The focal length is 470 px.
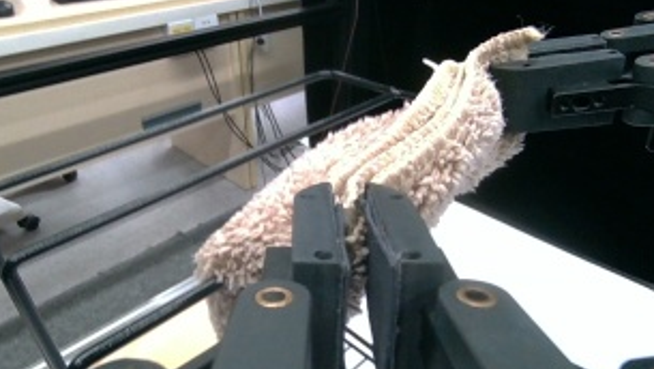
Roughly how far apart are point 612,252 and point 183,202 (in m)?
1.371

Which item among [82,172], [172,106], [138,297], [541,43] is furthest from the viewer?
[82,172]

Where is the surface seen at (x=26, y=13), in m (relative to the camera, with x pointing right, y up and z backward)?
(-0.758, 0.431, -1.138)

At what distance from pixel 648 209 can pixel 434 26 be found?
74.3 cm

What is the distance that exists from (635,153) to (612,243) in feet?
0.837

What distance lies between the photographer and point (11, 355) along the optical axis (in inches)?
44.26

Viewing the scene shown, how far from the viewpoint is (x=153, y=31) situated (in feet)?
4.209

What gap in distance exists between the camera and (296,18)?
1233mm

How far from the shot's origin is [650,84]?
0.487ft

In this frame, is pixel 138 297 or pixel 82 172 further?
pixel 82 172

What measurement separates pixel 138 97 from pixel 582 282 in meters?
1.248

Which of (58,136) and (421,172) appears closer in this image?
(421,172)

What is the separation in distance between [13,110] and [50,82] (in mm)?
382

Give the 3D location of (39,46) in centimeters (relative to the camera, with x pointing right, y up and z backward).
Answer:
(-68.5, 33.0, -107.5)

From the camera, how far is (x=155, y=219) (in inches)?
63.96

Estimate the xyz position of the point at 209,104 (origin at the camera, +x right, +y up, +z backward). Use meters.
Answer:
(-0.396, 0.268, -1.545)

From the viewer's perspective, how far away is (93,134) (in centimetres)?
130.1

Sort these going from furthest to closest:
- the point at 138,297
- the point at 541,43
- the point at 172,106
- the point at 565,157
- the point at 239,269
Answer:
the point at 172,106, the point at 138,297, the point at 565,157, the point at 541,43, the point at 239,269

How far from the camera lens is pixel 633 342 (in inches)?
17.40

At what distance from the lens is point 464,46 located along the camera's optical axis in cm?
136.4

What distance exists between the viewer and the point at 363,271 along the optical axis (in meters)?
0.096

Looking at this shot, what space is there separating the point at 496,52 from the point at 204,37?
1.010 m

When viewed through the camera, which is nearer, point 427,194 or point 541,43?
point 427,194
